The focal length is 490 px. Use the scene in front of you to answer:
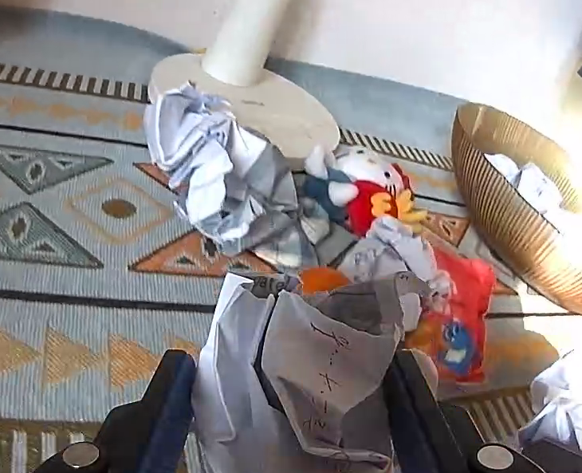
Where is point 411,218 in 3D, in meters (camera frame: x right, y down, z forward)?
(0.080, -0.012, 0.318)

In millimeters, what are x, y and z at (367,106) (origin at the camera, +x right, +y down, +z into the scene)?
(82, -138, 503)

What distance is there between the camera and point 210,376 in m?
0.101

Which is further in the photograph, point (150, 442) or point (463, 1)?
point (463, 1)

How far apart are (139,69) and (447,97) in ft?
1.192

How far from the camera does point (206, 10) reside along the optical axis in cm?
41.6

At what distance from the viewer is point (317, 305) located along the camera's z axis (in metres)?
0.112

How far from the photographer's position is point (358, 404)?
0.102m

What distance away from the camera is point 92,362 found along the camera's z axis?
0.180 metres

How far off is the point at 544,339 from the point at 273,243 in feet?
0.719

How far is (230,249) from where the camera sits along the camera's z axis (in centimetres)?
25.3

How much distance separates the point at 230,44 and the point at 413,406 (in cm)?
33.9

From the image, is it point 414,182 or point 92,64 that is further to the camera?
point 414,182

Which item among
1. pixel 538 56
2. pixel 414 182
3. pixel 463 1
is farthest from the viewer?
pixel 538 56

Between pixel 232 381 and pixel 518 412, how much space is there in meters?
0.227

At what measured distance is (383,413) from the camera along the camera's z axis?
106mm

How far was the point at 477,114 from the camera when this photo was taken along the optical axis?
0.446m
